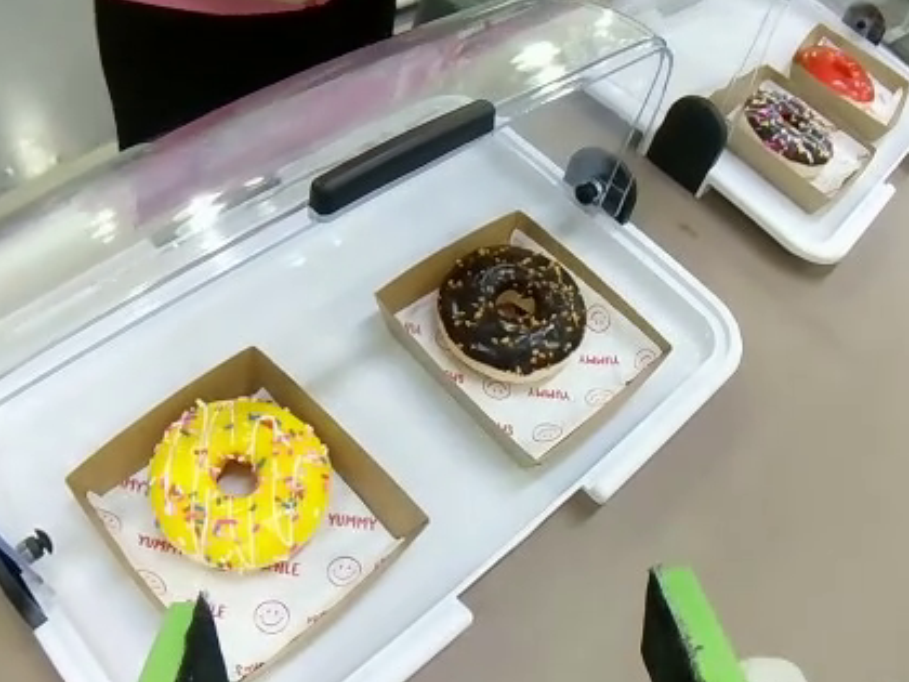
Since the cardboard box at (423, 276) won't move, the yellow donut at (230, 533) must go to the right in the image to meet it.
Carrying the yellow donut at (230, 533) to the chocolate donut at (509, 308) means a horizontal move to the right in the frame.
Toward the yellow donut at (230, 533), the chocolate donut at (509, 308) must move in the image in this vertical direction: down.
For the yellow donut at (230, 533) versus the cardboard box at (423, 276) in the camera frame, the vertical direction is down.
